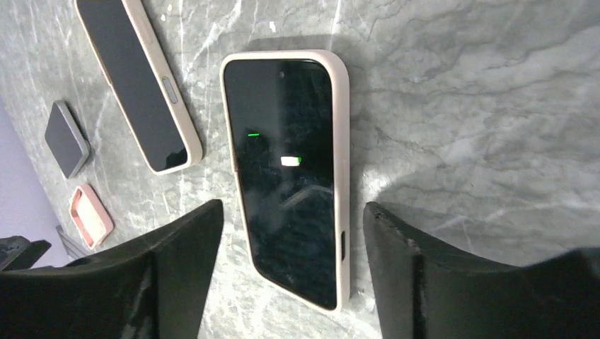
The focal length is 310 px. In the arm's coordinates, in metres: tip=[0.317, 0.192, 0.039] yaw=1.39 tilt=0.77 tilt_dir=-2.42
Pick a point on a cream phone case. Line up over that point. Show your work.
Cream phone case: pixel (323, 56)
Going straight down, the gripper lands at: (310, 195)
Error right in the picture ≈ 0.007 m
Error up in the picture ≈ 0.068 m
Picture right, in the arm's axes = (cos(yaw), sin(yaw)) = (cos(1.39), sin(1.39)) = (0.180, 0.984)
Picture up, in the arm's axes = (-sin(yaw), cos(yaw)) = (-0.984, 0.180)
Move = error right × picture right + error up × picture up = 0.007 × (0.180, 0.984) + 0.068 × (-0.984, 0.180) = (-0.066, 0.019) m
Goal = tip + move = (0.317, 0.192) + (-0.066, 0.019) = (0.251, 0.211) m
Distance to move = √((-0.066)² + 0.019²) = 0.069 m
Lined up before the move (within 0.02 m)? 0.069 ≥ 0.02, so no
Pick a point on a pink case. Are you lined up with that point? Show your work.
Pink case: pixel (86, 205)
Going straight down, the gripper lands at: (310, 195)
Error right in the picture ≈ -0.418 m
Error up in the picture ≈ -0.158 m
Picture right, in the arm's axes = (cos(yaw), sin(yaw)) = (cos(1.39), sin(1.39)) = (0.180, 0.984)
Picture up, in the arm's axes = (-sin(yaw), cos(yaw)) = (-0.984, 0.180)
Move = error right × picture right + error up × picture up = -0.418 × (0.180, 0.984) + (-0.158) × (-0.984, 0.180) = (0.080, -0.440) m
Goal = tip + move = (0.317, 0.192) + (0.080, -0.440) = (0.397, -0.248) m
Distance to move = √(0.080² + (-0.440)²) = 0.447 m
Lined up (within 0.02 m)? 0.447 ≥ 0.02, so no
